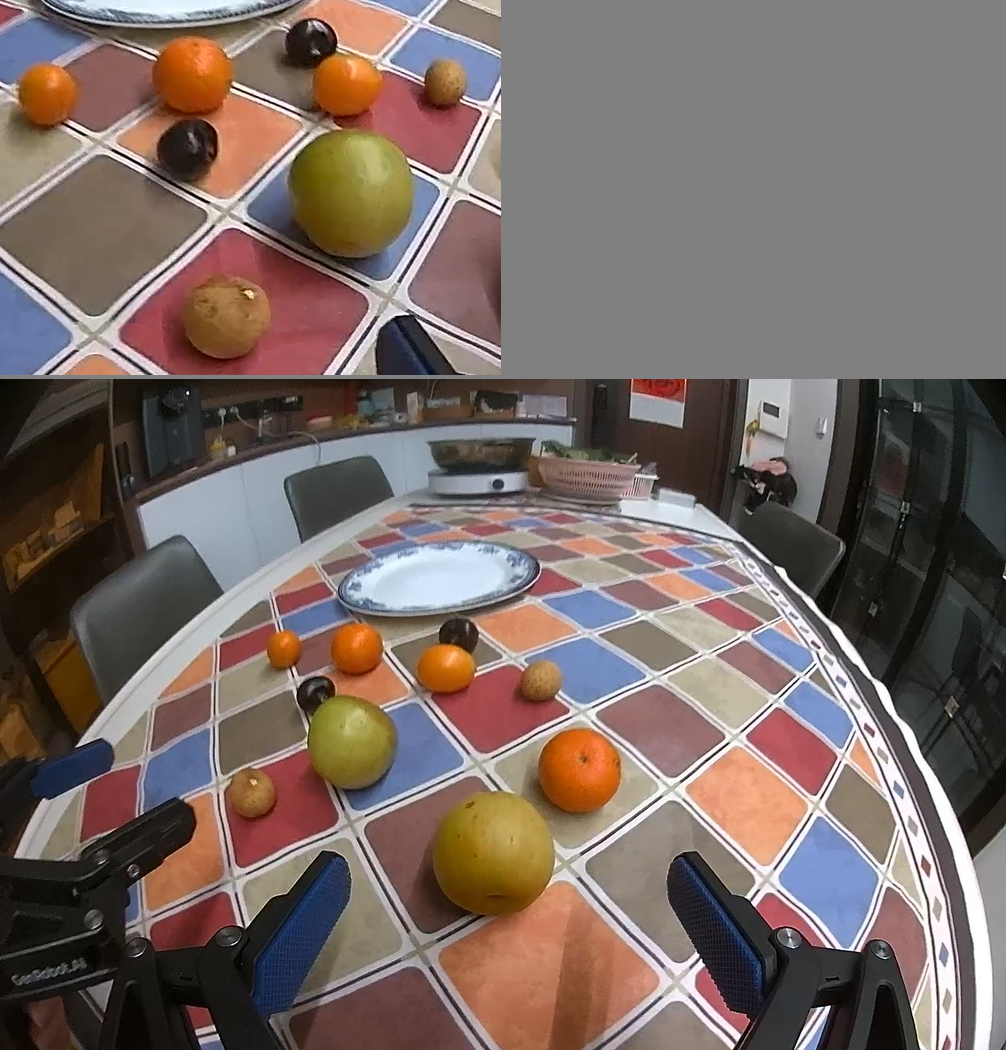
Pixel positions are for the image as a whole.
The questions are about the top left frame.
(1) To grasp the longan seen at (227, 317), what opening width is needed? A rough figure will do.
Solution: 28 mm, roughly.
(2) Distance from the plum seen at (311, 42) to the longan seen at (227, 317)? A rough figure will do.
Solution: 182 mm or so.
(3) What's farther from the viewpoint: the plum seen at (311, 42) or the longan seen at (227, 317)?
Solution: The more distant is the plum.
